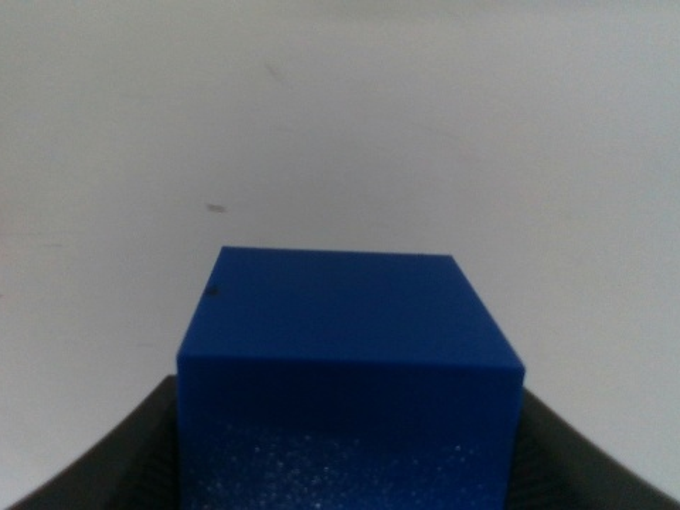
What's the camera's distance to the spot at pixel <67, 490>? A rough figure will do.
approx. 8 cm
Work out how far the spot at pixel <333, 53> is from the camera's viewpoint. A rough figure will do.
approx. 27 cm
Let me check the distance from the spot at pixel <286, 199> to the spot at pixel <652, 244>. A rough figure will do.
approx. 16 cm
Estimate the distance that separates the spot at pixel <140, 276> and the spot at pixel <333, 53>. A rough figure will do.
approx. 13 cm
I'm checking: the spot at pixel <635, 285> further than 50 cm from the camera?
no
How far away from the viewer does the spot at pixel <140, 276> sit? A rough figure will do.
approx. 28 cm
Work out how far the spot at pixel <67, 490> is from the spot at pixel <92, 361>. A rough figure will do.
approx. 22 cm
